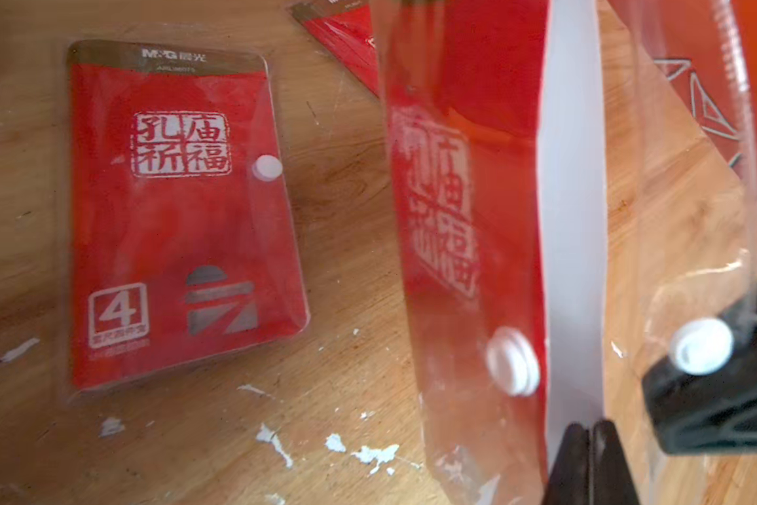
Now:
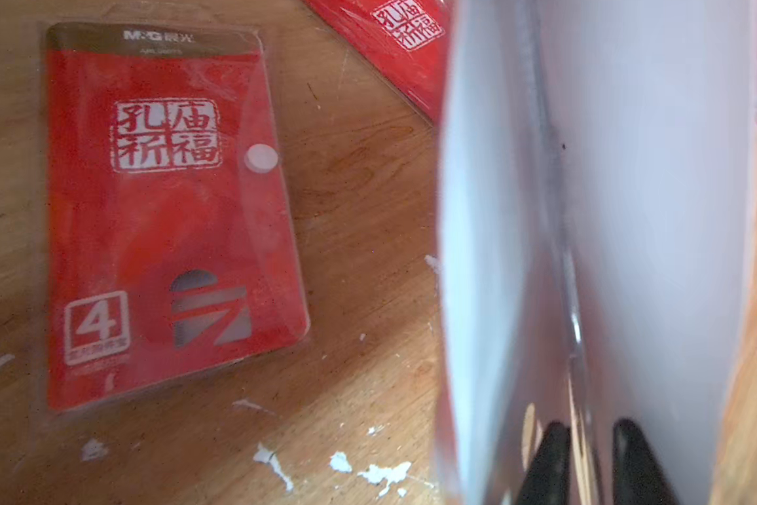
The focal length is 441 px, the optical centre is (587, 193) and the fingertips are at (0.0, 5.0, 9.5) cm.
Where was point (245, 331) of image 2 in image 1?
[252, 321]
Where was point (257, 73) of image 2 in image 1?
[263, 90]
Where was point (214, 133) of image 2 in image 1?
[224, 144]
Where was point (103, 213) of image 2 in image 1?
[124, 214]
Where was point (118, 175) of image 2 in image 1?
[137, 180]
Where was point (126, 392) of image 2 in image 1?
[143, 373]
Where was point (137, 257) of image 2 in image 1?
[155, 254]
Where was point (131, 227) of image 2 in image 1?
[150, 227]
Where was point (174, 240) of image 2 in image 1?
[189, 239]
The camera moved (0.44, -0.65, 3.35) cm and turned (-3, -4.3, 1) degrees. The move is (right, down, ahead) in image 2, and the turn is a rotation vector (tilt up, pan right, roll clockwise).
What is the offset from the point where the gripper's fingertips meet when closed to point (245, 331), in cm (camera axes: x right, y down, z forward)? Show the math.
Same point in image 1: (252, 321)
Lens distortion: small
Corrected for the turn = (252, 321) rotated by (3, 4.3, -1) degrees = (307, 296)
Disparity in x = 307 - 245 = 62 px
Pixels from centre = 307 - 587 = -280 px
Depth = (focal length * move right - pixels from centre * move ahead) / disparity = (441 * 0.44 - (-280) * 3.35) / 62 = (194.04 - (-938)) / 62 = 1132.04 / 62 = 18.3 cm
Right of the camera: about -14.3 cm
Down from the camera: about 5.3 cm
Offset = (right, down, depth) - fingertips = (-14.3, 5.3, 18.3) - (0.0, 5.0, 9.5) = (-14.3, 0.3, 8.8) cm
Would closing now pinch that exact spot? no
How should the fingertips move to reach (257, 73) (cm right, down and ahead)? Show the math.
Same point in image 1: (263, 90)
Lens distortion: small
Corrected for the turn = (263, 90) rotated by (3, 4.3, -1) degrees = (306, 76)
Disparity in x = 306 - 257 = 49 px
Pixels from centre = 306 - 587 = -281 px
Depth = (focal length * move right - pixels from centre * move ahead) / disparity = (441 * 0.44 - (-281) * 3.35) / 49 = (194.04 - (-941.35)) / 49 = 1135.39 / 49 = 23.2 cm
Right of the camera: about -17.4 cm
Down from the camera: about -6.0 cm
Offset = (right, down, depth) - fingertips = (-17.4, -6.0, 23.2) - (0.0, 5.0, 9.5) = (-17.4, -11.0, 13.7) cm
Would closing now pinch that exact spot? no
